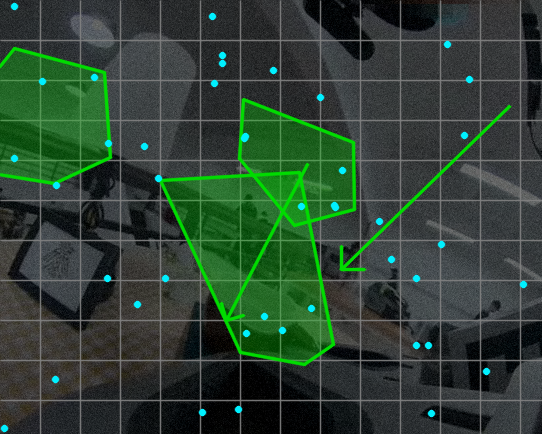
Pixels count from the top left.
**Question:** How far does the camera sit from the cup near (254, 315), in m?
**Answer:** 0.15 m

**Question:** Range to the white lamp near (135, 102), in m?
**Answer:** 0.19 m

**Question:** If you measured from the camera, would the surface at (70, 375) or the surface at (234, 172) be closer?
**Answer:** The surface at (70, 375)

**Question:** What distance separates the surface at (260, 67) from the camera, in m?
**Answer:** 2.80 m

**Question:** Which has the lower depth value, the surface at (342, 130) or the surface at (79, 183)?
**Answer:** The surface at (342, 130)

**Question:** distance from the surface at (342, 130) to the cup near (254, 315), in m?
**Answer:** 2.05 m

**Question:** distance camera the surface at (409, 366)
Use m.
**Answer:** 0.11 m

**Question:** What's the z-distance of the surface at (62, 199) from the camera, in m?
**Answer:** 3.24 m

